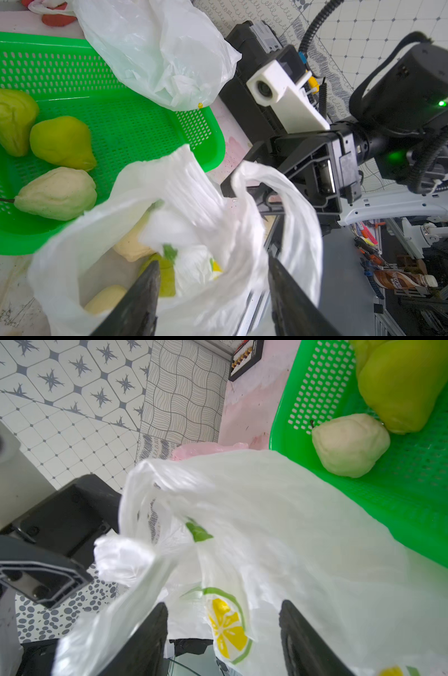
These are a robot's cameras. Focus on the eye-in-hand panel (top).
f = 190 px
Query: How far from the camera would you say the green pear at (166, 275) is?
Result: About 0.272 metres.
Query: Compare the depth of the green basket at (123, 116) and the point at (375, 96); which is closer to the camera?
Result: The point at (375, 96).
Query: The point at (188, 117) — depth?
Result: About 0.438 metres.
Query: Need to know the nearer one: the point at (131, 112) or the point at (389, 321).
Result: The point at (131, 112).
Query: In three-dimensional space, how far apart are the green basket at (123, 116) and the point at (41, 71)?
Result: About 0.138 metres.
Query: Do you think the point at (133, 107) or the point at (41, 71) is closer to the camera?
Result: The point at (41, 71).
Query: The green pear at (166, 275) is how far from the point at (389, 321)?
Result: About 0.873 metres.
